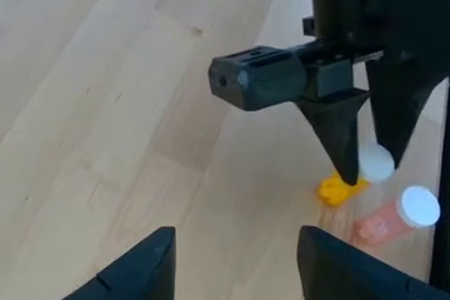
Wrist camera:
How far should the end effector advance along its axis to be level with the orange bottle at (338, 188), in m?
0.184
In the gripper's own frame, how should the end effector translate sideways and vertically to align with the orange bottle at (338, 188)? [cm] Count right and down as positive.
9.5, 5.4
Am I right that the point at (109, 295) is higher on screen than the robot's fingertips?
no
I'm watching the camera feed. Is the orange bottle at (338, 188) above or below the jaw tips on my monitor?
above
